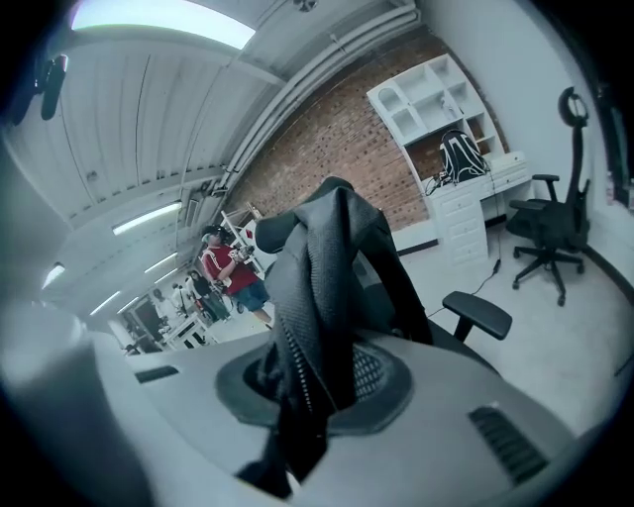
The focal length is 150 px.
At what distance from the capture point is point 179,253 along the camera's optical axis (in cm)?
379.6

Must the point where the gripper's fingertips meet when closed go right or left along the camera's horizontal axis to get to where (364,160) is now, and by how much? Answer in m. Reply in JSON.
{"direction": "right", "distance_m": 0.578}

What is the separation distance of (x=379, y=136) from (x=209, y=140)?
228.9 centimetres

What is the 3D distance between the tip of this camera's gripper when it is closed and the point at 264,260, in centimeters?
251.5

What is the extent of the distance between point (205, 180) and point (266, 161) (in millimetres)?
1175

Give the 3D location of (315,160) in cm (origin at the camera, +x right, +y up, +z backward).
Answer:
(-2.0, 124.2, -185.4)

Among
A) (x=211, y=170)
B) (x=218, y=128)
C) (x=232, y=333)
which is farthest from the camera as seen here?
(x=232, y=333)

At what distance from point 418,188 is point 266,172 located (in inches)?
88.74

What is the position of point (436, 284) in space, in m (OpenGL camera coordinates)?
(1.113, -0.307, -1.158)

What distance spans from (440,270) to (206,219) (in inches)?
195.84

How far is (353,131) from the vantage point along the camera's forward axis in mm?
1466

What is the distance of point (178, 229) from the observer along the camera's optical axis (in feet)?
9.867

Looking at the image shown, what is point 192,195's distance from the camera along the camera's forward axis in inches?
95.47

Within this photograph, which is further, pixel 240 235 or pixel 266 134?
pixel 240 235

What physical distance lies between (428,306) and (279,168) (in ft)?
8.452

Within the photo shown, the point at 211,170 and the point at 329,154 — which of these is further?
the point at 211,170

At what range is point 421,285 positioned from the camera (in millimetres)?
1268

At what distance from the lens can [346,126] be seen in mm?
1464

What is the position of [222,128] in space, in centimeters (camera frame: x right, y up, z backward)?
(-132.5, 173.6, -152.3)

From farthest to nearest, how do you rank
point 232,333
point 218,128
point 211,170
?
point 232,333 > point 211,170 > point 218,128

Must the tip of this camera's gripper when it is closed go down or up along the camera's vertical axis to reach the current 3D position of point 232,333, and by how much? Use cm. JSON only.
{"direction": "down", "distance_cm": 158.3}

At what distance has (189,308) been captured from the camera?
3.447m

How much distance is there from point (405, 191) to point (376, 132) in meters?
0.771

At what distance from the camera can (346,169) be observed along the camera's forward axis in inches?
68.98

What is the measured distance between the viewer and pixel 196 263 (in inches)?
179.19

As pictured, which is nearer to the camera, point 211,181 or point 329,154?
point 329,154

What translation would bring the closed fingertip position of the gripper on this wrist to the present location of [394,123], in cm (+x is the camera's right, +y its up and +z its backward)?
(73.1, 125.1, -93.2)
